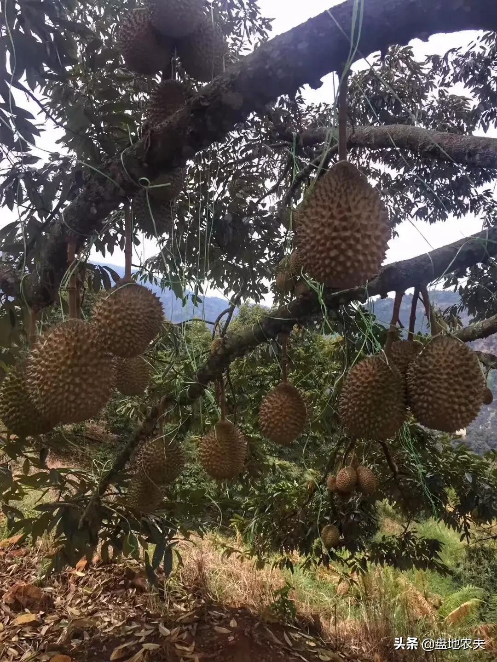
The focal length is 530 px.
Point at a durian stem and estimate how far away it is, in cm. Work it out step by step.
Position in the image: (343, 116)
Opposite edges: (341, 160), (346, 65)
Span in the image = √((346 - 341)² + (160 - 65)²) = 95 px
Real span ≈ 19.0 cm
Depth = focal length · real span / span in the image = 530 · 19.0 / 95 = 106.0 cm
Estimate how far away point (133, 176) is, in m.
1.569
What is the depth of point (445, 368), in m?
1.435
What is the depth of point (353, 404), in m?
1.560
